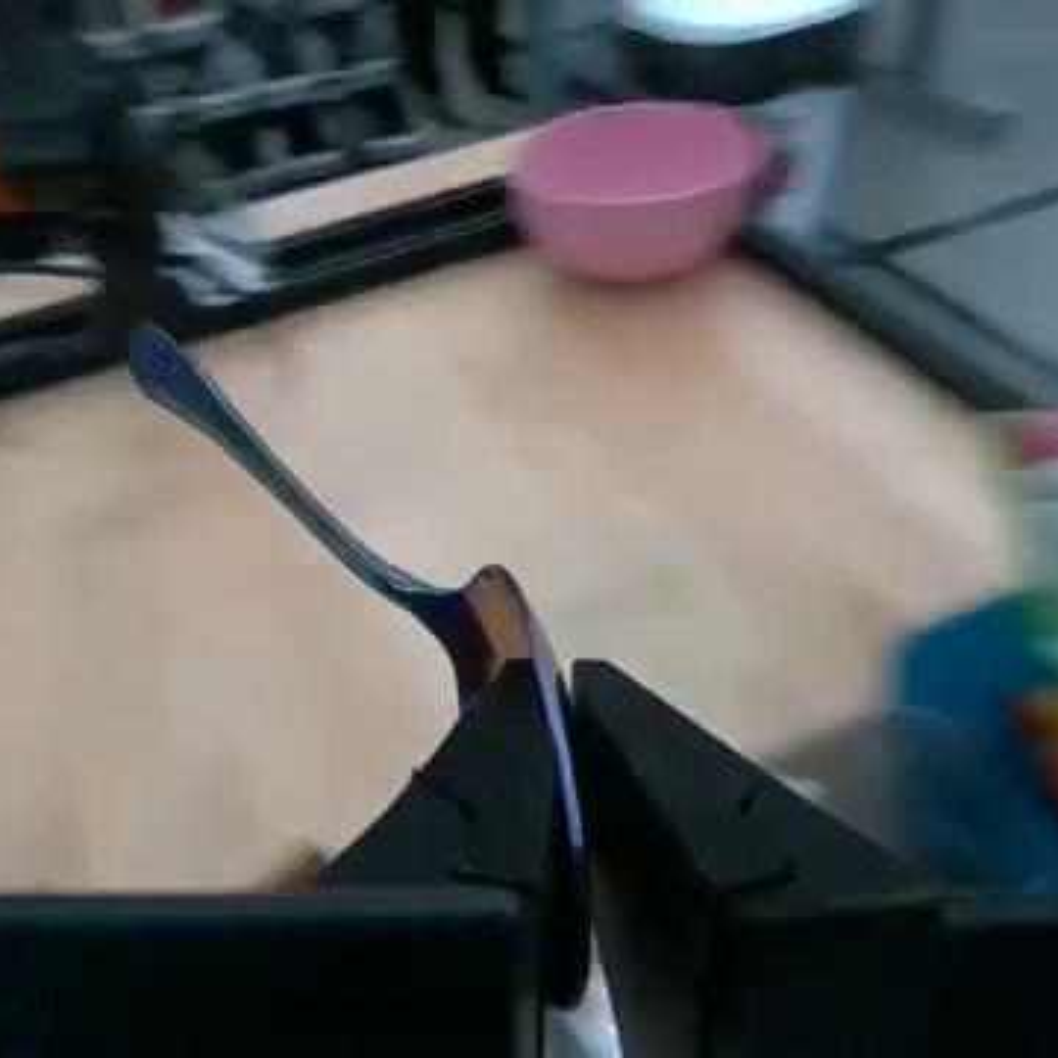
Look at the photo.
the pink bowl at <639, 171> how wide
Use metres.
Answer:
Best guess: 0.141 m.
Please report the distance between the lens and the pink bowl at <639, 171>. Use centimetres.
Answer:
Somewhere near 62.2 cm.
